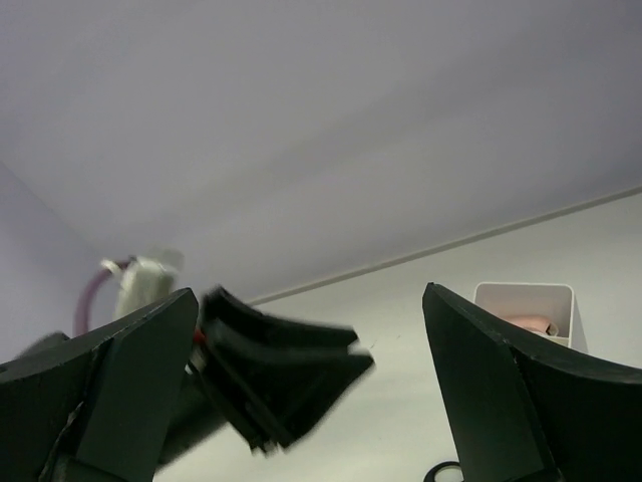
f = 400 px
> Is the surface at (472, 60) nearer the camera than the surface at (540, 351) is?
[A] Yes
[B] No
B
> How far is the surface at (116, 77) away from the surface at (472, 60)?
[A] 9 in
[B] 14 in
[C] 23 in
C
> Is the surface at (280, 313) more distant from the camera than 20 in?
[A] No
[B] Yes
B
> I want the one farther from the camera, the surface at (81, 224) or the surface at (89, 393).
[A] the surface at (89, 393)
[B] the surface at (81, 224)
B
> Calculate the distance from the surface at (540, 351) to the surface at (488, 122).
[A] 93 in
[B] 48 in
[C] 13 in
[D] 25 in
D
> What's the distance to the surface at (116, 77) from the camera position?
[A] 15 in
[B] 8 in
[C] 27 in
[D] 4 in
C
> Camera-to-surface at (488, 122) range?
[A] 13 in
[B] 25 in
B
> The surface at (89, 393) from the surface at (81, 224), distance?
[A] 71 in
[B] 38 in
[C] 11 in
[D] 21 in
B
